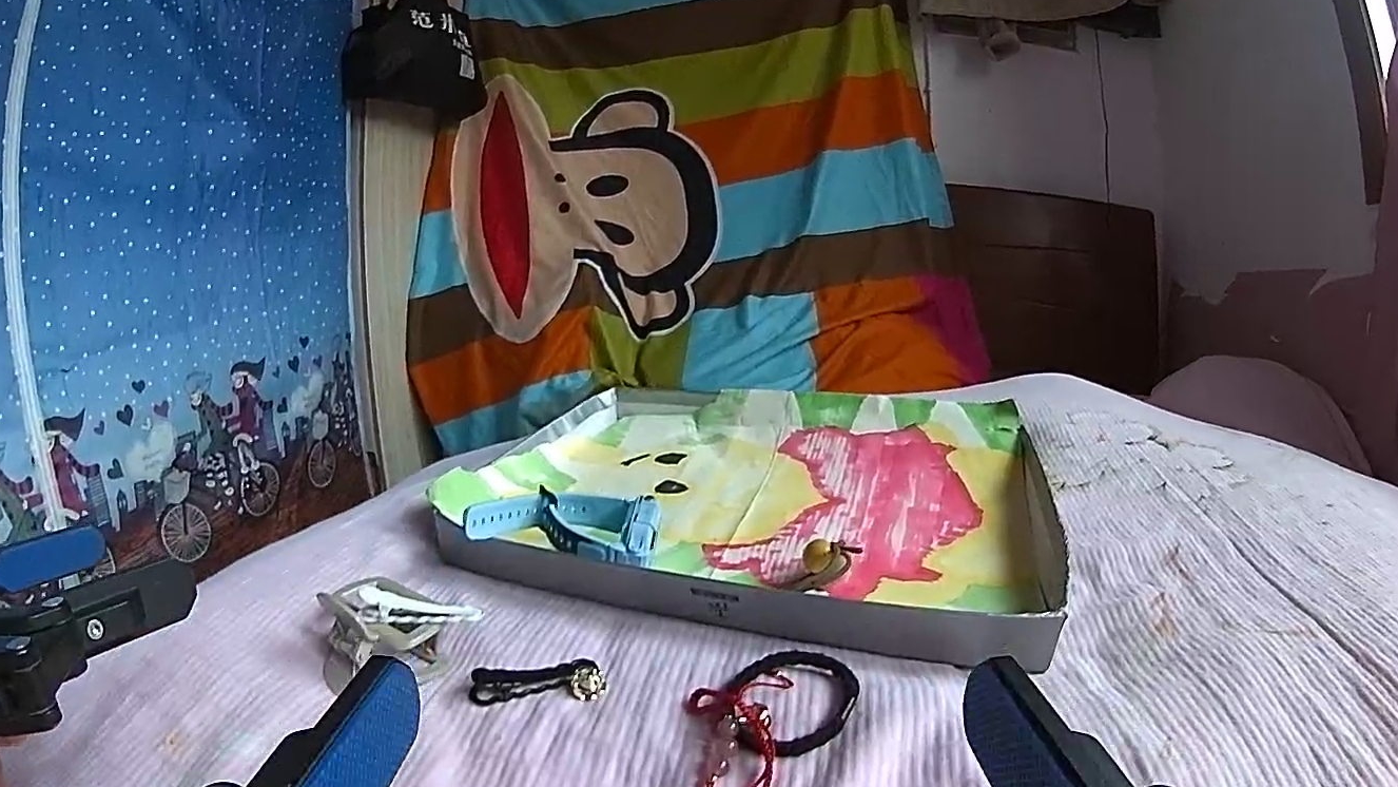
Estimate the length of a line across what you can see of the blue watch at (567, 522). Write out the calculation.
True size ≈ 10.1 cm
Edges: (465, 512), (657, 532)
Apparent size = √((657 − 465)² + (532 − 512)²) = 193 px
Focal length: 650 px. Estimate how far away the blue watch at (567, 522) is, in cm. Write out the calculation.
Distance from the camera = focal length × true size ÷ apparent size = 650 × 10.1 ÷ 193 = 34.0 cm
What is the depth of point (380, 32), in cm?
97.4
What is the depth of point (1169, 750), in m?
0.170
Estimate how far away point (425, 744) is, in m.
0.222
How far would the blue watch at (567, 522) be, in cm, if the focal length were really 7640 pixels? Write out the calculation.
Distance from the camera = focal length × true size ÷ apparent size = 7640 × 10.1 ÷ 193 = 399.8 cm
